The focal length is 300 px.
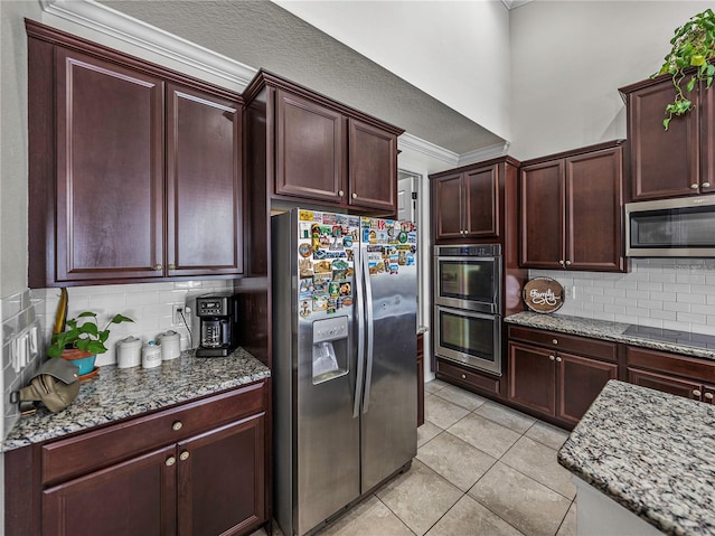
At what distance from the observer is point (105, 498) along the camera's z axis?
1.22 meters

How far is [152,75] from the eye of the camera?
1571 millimetres

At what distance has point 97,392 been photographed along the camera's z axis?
1.39 meters

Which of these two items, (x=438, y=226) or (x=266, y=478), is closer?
(x=266, y=478)

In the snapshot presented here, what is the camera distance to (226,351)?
1.82 meters

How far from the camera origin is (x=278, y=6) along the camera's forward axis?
1.58 metres

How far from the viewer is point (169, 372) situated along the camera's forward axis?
1.61 m

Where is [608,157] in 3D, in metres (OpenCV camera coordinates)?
(2.10, -0.93, 2.53)

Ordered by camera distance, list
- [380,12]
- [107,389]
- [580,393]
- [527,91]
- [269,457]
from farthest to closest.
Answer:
[527,91] > [580,393] > [380,12] > [269,457] > [107,389]

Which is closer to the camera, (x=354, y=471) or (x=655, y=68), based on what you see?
(x=354, y=471)

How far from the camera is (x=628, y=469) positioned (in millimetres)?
777

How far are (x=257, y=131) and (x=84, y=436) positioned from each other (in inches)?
64.3

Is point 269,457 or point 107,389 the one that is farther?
point 269,457

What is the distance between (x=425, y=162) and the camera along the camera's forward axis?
142 inches

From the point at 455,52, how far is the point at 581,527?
3.23 meters

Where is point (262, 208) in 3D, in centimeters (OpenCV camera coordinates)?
(-53, -33, 170)

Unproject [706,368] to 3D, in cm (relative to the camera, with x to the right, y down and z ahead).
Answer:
(222, 64, 192)

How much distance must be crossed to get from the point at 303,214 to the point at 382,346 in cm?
95

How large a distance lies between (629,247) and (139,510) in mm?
3459

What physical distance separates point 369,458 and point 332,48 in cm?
258

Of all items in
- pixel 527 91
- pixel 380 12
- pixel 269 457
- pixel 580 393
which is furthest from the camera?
pixel 527 91

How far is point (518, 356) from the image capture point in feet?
9.38

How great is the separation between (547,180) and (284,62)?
2.51 meters
